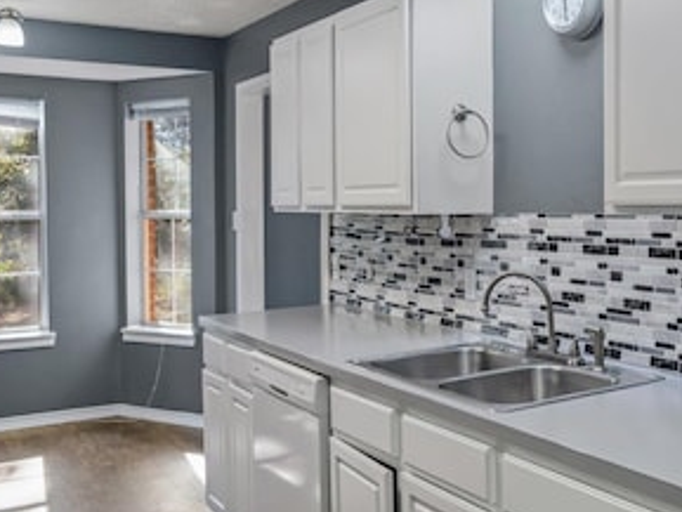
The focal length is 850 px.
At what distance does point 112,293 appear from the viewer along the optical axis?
611 centimetres

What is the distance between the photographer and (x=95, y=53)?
17.2ft

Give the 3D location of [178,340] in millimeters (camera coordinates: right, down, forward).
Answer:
(-1017, 540, 5793)

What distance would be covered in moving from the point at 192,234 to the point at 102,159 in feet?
2.86

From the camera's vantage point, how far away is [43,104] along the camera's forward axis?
231 inches

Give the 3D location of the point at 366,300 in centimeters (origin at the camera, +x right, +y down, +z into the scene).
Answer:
(13, 20, 391)

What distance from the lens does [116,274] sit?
612 centimetres

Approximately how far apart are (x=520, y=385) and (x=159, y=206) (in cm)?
398

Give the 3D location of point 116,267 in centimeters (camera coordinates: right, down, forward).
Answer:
(-148, 7, 611)

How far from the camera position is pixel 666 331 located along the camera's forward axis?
2.21 meters

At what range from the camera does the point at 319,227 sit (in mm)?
4406

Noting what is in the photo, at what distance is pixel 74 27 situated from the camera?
5.18 meters

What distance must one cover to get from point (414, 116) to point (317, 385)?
928 mm

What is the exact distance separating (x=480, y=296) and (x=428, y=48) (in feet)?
2.94

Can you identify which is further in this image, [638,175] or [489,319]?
[489,319]

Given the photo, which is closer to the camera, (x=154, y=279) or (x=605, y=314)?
(x=605, y=314)

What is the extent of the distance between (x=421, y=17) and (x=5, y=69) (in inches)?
144

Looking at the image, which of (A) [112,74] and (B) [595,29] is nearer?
(B) [595,29]

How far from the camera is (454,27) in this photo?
2834mm

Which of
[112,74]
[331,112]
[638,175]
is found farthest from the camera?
[112,74]

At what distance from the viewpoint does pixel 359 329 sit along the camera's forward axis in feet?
10.9

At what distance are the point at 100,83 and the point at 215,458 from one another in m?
3.18

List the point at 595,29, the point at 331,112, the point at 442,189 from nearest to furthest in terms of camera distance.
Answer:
the point at 595,29 → the point at 442,189 → the point at 331,112
